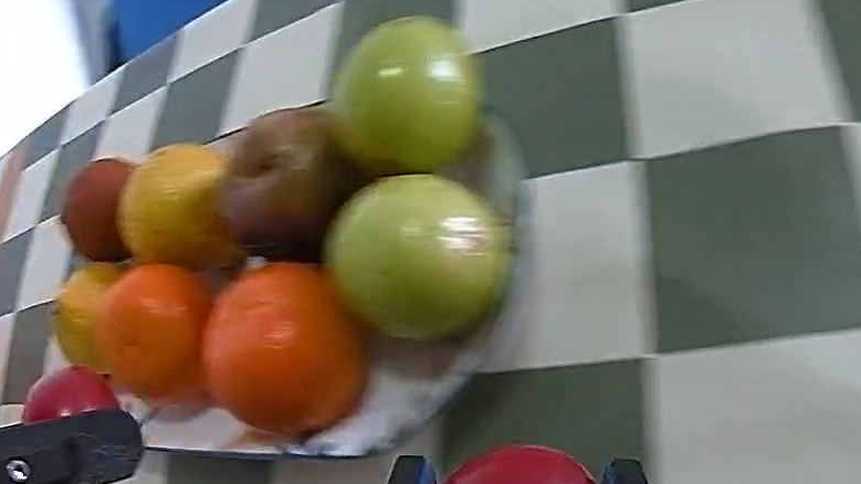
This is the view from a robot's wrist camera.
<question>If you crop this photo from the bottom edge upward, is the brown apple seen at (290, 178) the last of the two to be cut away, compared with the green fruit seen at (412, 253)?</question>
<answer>yes</answer>
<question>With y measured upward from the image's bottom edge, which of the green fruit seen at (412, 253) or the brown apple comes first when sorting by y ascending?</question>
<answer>the green fruit</answer>
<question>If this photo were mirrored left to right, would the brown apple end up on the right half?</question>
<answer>yes</answer>
